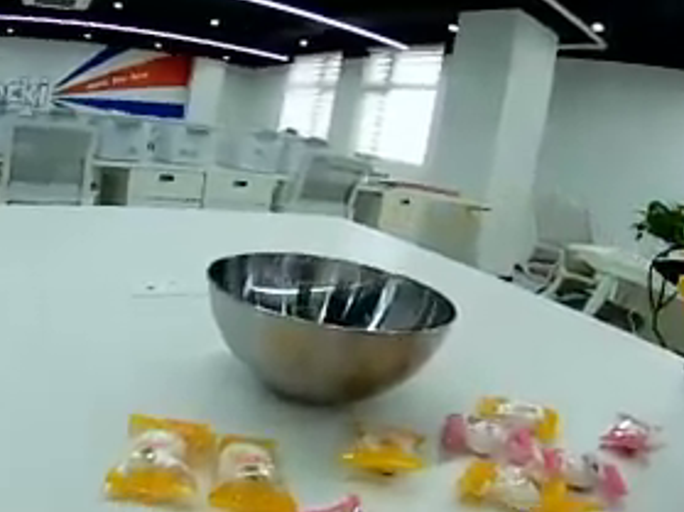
Input: Edge to edge, how wide is the bowl? I need it in metres.
Output: 0.155
